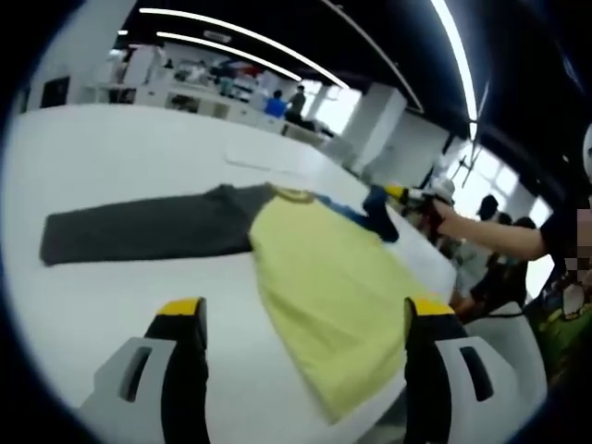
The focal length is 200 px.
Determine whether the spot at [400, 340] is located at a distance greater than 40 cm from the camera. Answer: No
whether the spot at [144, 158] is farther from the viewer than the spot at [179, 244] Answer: Yes
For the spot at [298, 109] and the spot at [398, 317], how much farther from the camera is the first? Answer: 408.1 cm
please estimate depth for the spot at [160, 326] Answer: 6.3 cm
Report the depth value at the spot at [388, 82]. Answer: 353.1 cm
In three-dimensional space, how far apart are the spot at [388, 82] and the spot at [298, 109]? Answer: 233.0 cm
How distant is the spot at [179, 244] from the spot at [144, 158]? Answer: 26.3 cm
